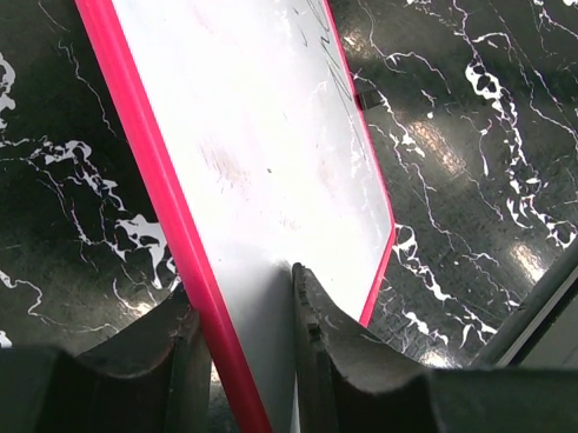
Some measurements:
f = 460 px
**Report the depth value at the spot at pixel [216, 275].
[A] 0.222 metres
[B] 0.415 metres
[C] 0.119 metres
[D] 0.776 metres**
[C] 0.119 metres

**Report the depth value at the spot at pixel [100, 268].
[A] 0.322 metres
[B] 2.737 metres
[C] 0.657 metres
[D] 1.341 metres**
[A] 0.322 metres

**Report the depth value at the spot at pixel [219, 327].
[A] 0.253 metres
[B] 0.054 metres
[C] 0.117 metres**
[C] 0.117 metres

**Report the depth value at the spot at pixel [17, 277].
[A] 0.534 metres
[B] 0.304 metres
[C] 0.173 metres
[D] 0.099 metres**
[B] 0.304 metres

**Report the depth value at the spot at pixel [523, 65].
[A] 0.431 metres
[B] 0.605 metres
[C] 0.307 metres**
[A] 0.431 metres

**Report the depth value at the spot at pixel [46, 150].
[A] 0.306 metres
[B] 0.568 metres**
[A] 0.306 metres

